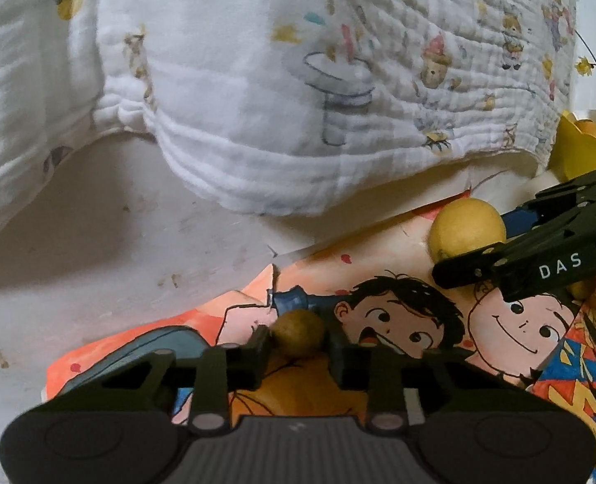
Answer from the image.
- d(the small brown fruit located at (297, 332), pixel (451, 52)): 185 mm
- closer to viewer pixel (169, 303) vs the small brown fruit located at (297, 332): The small brown fruit located at (297, 332)
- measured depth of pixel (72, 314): 142 mm
